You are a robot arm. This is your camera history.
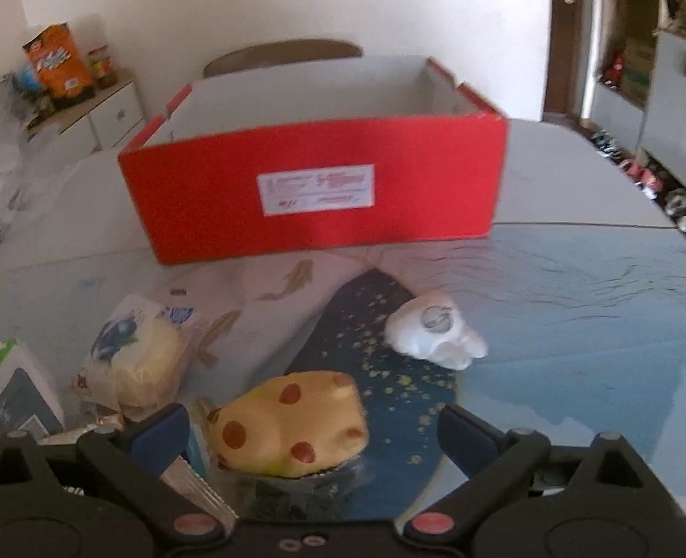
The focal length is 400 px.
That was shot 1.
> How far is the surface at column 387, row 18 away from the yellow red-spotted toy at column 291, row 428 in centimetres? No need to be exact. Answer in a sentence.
That's roughly 117 centimetres.
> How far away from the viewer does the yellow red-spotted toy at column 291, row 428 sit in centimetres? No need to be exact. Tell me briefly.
16 centimetres from the camera.
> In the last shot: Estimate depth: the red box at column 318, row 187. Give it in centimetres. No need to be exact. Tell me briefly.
Roughly 28 centimetres from the viewpoint.
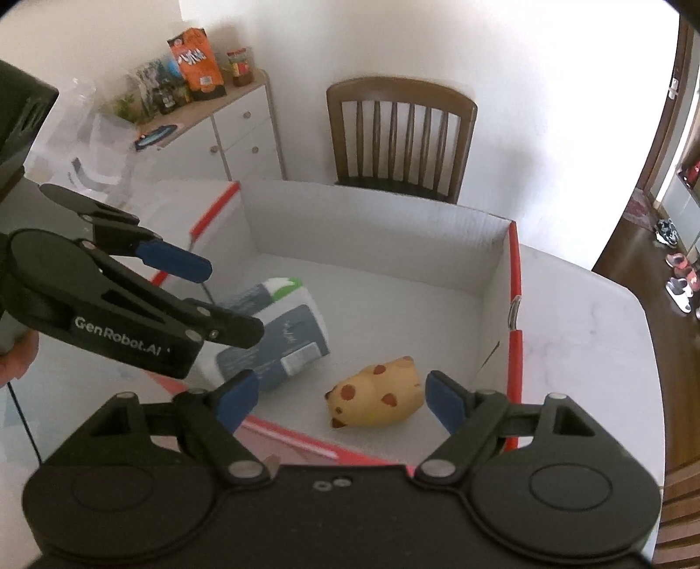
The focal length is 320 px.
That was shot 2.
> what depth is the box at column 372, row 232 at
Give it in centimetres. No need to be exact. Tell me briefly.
Roughly 32 centimetres.
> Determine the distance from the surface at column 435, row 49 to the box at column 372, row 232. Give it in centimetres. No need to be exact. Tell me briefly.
Around 78 centimetres, point to point.
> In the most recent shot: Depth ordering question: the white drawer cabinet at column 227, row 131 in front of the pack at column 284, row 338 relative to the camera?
No.
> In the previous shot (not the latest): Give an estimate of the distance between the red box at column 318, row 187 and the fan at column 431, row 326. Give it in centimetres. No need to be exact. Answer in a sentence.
That's roughly 13 centimetres.
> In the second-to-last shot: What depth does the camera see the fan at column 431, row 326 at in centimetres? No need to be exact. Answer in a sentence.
It's about 23 centimetres away.
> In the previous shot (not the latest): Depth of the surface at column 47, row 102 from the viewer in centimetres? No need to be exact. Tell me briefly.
Looks like 85 centimetres.
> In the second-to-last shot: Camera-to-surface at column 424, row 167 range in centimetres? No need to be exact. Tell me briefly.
Roughly 28 centimetres.
